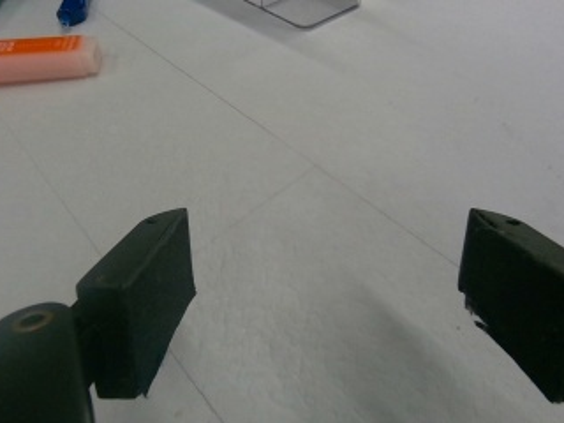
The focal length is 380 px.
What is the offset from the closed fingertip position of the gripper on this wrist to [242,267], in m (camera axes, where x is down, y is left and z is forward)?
(0.014, 0.027, 0.032)

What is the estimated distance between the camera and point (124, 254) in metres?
0.07

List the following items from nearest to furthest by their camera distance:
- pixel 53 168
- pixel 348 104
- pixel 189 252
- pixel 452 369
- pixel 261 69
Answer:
pixel 189 252 < pixel 452 369 < pixel 53 168 < pixel 348 104 < pixel 261 69

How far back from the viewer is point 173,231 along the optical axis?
86 mm

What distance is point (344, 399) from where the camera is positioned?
115mm

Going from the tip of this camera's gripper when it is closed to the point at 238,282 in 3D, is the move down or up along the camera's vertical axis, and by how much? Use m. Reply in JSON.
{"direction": "down", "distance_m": 0.020}

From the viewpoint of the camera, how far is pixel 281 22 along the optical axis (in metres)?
0.26

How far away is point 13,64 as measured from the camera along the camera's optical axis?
21.0cm

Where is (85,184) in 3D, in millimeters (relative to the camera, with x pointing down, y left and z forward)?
(-12, 87, 172)

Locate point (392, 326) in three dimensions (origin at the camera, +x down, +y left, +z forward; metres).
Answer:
(0.039, -0.037, 0.129)

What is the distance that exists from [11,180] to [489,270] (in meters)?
0.19

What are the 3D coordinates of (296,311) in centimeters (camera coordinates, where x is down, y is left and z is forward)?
(3.5, -0.5, 13.3)

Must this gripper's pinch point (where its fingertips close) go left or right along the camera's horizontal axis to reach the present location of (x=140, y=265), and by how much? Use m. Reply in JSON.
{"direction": "left", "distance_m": 0.038}

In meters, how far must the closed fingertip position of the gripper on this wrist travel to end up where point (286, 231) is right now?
0.04

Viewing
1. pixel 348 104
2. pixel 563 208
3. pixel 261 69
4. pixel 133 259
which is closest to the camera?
pixel 133 259

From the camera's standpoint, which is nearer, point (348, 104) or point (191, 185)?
point (191, 185)

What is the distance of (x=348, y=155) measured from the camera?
17.8 cm

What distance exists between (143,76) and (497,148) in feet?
0.64

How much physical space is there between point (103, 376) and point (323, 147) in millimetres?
139

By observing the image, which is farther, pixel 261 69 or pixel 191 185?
pixel 261 69

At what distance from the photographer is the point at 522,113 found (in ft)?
0.64

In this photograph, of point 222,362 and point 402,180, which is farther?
point 402,180

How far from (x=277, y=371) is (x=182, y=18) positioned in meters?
0.24

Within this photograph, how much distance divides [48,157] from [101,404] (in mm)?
131

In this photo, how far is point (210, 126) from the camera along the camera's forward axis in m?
0.19

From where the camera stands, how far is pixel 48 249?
0.496 ft

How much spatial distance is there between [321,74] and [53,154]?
14.5cm
